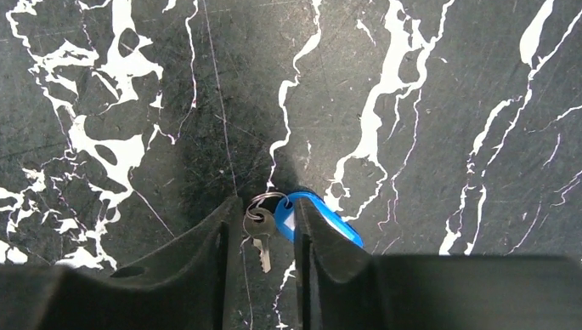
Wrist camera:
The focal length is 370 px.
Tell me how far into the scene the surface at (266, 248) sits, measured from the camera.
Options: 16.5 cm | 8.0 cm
16.5 cm
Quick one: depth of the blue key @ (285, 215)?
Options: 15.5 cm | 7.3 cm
15.5 cm
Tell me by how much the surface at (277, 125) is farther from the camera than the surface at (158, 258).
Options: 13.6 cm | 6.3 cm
6.3 cm
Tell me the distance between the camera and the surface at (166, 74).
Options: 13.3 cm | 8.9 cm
13.3 cm
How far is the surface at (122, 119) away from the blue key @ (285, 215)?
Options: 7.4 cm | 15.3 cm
7.4 cm
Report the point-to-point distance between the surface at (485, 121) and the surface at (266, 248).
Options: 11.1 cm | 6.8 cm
11.1 cm
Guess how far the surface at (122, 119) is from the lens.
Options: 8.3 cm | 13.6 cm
13.6 cm
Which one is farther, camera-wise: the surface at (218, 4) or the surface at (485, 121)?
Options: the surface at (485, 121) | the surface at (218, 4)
the surface at (485, 121)
